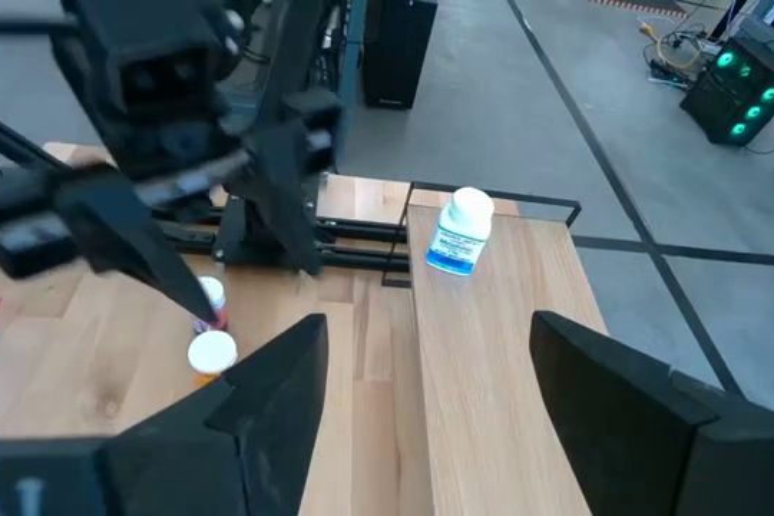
Lateral offset, tool tip to the orange bottle at (211, 351) (centimetres)?

18.8 cm left

Would moving the gripper 70 cm in its pointing direction leave it still before the blue label at (463, 228)? Return a boolean.

false

How far must I translate sideways so my jaws align with the blue label at (463, 228) (centimetres)?

5.6 cm right

Would the gripper still be short of the orange bottle at (211, 351) after advancing 65 cm in the direction it points? Return a boolean.

false

